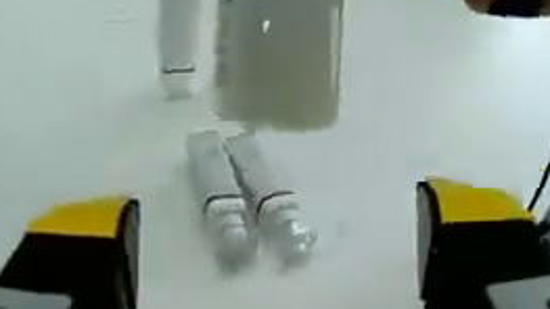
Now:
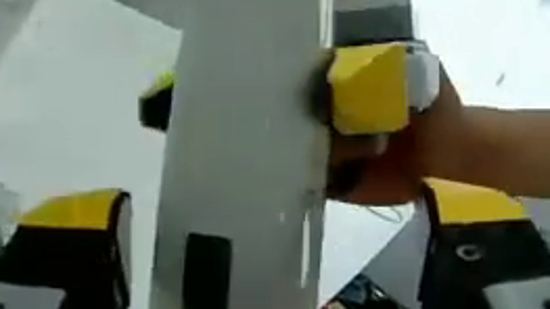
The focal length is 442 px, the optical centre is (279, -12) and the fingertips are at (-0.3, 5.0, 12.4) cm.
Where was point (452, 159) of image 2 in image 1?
out of view
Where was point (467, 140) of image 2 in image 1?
out of view
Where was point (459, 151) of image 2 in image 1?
out of view
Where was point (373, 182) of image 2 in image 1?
out of view
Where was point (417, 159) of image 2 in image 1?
out of view
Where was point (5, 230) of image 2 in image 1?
[251, 175]
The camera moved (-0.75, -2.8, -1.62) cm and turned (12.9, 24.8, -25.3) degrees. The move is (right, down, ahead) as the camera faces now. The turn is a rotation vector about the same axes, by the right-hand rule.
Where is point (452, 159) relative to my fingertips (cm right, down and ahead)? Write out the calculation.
Same point in image 1: out of view, so can't triangulate
Depth by eye: about 23.9 cm
Right of the camera: about 10.5 cm
Down from the camera: about 10.4 cm
Offset = (right, down, depth) - fingertips = (10.5, 10.4, 23.9) - (-0.3, 5.0, 12.4) = (10.8, 5.4, 11.5) cm
Between the fingers? no
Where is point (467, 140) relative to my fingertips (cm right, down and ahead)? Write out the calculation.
Same point in image 1: out of view, so can't triangulate
Depth by eye: about 24.2 cm
Right of the camera: about 11.5 cm
Down from the camera: about 9.4 cm
Offset = (right, down, depth) - fingertips = (11.5, 9.4, 24.2) - (-0.3, 5.0, 12.4) = (11.8, 4.4, 11.8) cm
Between the fingers? no
